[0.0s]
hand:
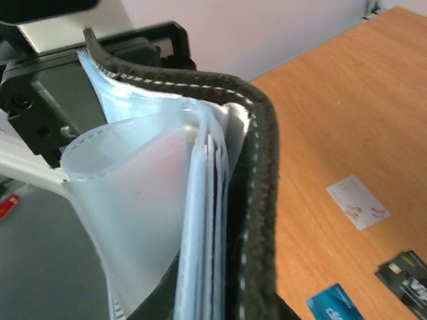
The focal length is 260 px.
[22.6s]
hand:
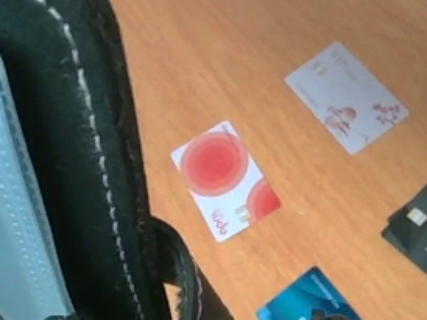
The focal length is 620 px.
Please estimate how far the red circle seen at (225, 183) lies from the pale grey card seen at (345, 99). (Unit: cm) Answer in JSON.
{"value_cm": 11.1}
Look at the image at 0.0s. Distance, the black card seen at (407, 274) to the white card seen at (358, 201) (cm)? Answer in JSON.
{"value_cm": 11.6}
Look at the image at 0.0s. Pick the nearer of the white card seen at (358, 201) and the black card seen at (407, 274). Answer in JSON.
{"value": "black card"}
